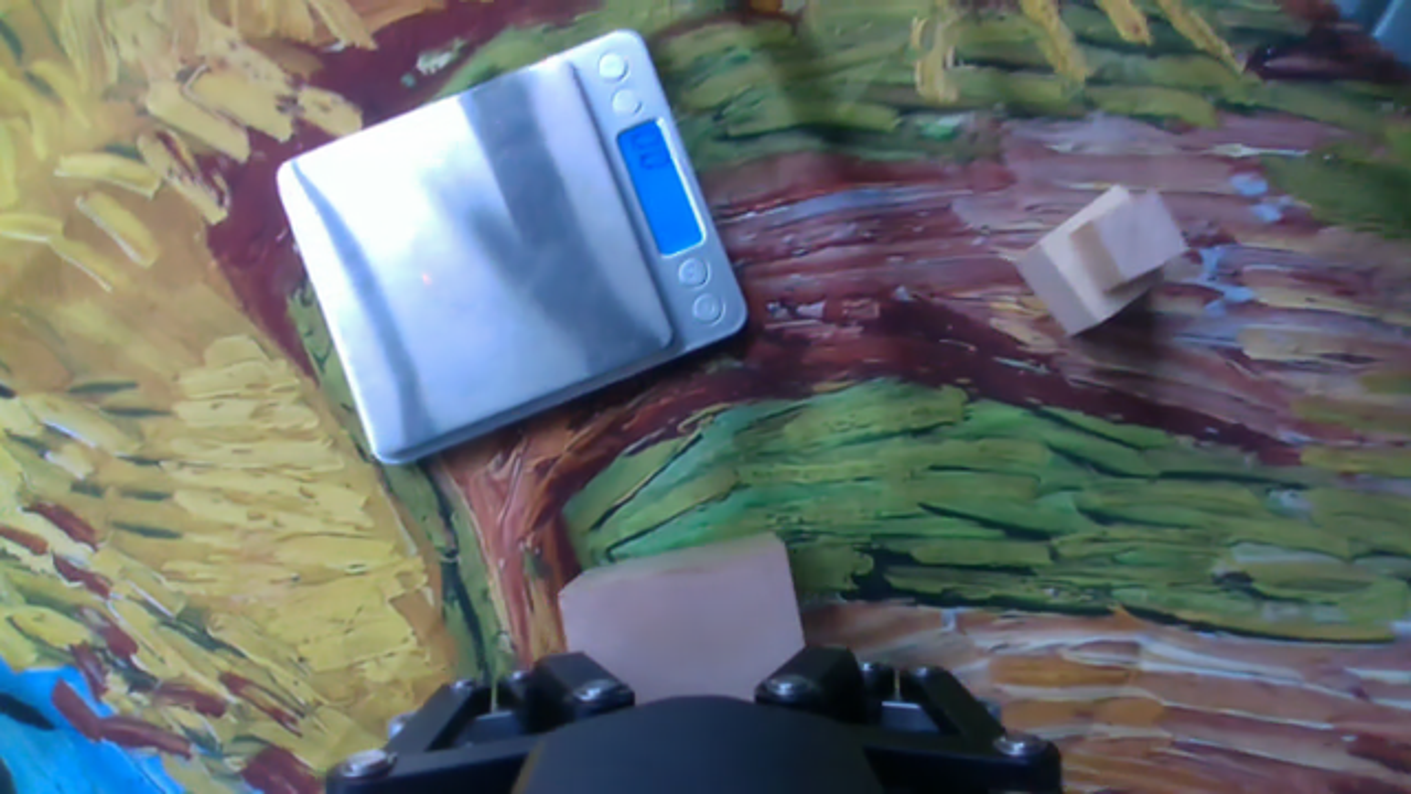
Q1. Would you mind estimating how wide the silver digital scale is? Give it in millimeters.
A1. Best guess: 124 mm.

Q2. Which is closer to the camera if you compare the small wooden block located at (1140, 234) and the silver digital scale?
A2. Going with the small wooden block.

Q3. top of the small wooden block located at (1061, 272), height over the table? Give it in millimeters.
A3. Its top is 35 mm up.

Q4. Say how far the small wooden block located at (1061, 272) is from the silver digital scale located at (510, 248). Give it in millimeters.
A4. About 168 mm.

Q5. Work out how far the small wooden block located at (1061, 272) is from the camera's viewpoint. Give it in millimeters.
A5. Approximately 289 mm.

